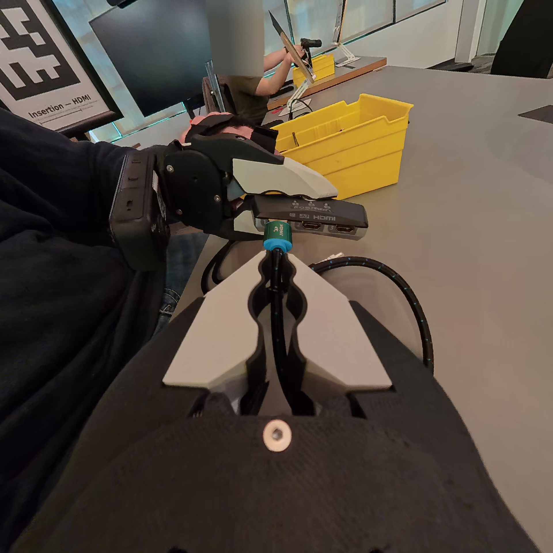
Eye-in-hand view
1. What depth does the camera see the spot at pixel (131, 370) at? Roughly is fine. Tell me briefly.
Approximately 3 inches.
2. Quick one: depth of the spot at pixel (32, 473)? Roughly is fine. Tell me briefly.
8 inches from the camera.
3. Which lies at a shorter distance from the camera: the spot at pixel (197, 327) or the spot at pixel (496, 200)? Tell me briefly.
The spot at pixel (197, 327), by the look of it.
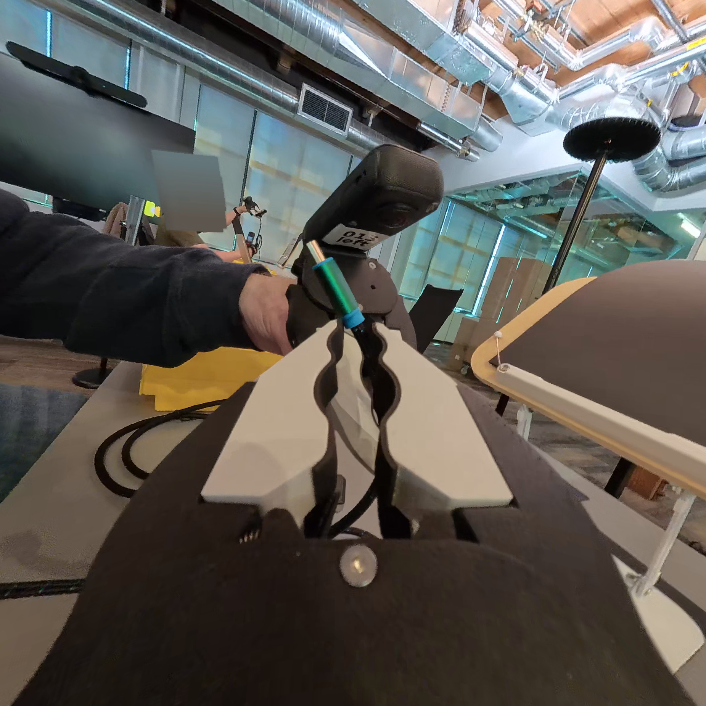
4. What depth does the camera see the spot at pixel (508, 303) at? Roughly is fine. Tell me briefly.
Approximately 146 inches.
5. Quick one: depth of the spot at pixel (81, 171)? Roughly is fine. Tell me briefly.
111 inches from the camera.
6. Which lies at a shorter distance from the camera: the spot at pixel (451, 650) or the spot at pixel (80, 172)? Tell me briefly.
The spot at pixel (451, 650), by the look of it.
